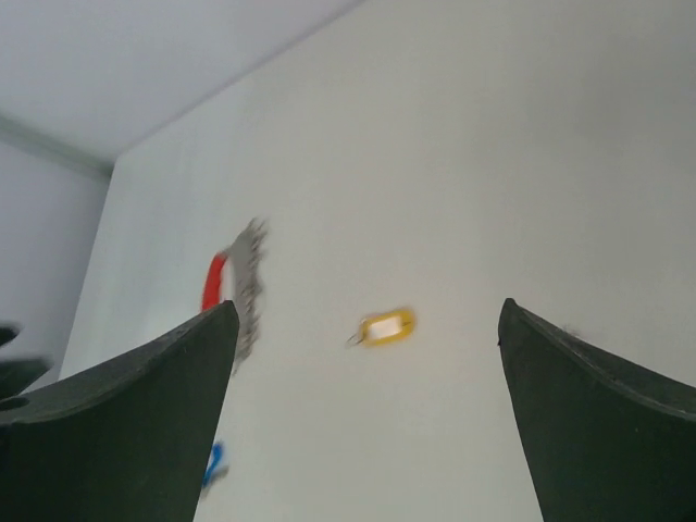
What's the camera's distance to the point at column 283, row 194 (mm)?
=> 522 millimeters, roughly.
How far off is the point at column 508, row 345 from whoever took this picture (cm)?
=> 13.7 centimeters from the camera.
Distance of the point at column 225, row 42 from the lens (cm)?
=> The point at column 225, row 42 sits about 62.1 centimeters away.
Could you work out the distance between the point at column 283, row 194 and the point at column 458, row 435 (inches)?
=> That's roughly 12.6 inches.
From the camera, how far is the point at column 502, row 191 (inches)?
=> Maybe 13.6 inches.
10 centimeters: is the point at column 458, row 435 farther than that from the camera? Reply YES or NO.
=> YES
